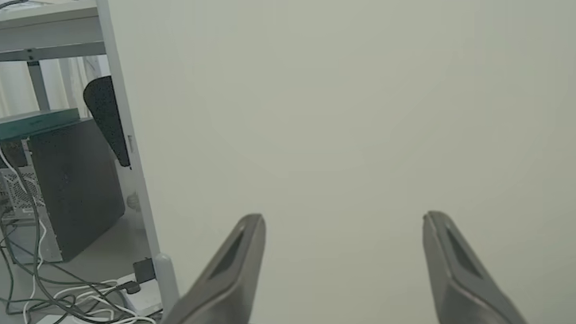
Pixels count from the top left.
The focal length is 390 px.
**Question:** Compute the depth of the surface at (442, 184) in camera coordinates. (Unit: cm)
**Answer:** Around 63.9 centimetres.

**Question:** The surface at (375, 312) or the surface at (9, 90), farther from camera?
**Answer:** The surface at (9, 90).

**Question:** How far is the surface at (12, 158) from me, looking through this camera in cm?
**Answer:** Around 126.0 centimetres.

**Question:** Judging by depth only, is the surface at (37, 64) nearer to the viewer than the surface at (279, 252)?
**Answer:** No.

